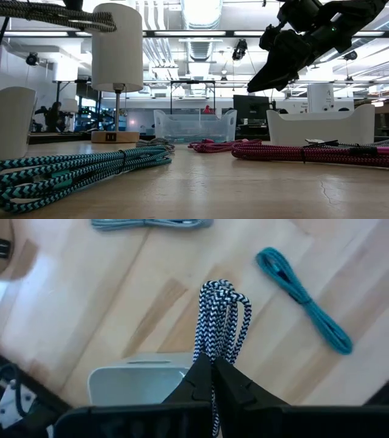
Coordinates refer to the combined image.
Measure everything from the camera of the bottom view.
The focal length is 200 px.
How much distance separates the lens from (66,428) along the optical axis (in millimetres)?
36

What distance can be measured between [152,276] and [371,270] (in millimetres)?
283

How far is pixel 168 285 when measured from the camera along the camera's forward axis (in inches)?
10.97

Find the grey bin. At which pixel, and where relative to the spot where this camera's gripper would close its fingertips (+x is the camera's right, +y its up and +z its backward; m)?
[130, 383], offset (-0.110, -0.062, -0.192)

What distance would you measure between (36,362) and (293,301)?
0.415 meters

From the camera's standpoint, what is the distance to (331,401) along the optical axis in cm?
27.7

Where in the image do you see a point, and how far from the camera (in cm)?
[212, 354], 10.4 cm

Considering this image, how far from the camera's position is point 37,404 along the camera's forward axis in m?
0.314

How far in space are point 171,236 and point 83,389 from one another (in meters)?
0.280

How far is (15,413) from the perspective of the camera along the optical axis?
1.042 feet

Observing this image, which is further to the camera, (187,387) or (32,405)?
(32,405)

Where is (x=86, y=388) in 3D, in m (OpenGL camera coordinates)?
(-0.182, -0.095, -0.324)

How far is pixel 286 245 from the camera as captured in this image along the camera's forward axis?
25.0cm

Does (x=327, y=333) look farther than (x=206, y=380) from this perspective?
Yes

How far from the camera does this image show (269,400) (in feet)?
0.200

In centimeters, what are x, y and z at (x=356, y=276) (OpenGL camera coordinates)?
(20.3, 6.9, -24.6)

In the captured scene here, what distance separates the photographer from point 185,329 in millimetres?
286

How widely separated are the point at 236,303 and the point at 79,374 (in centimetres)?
31.6

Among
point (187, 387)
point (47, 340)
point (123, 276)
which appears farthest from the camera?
point (47, 340)
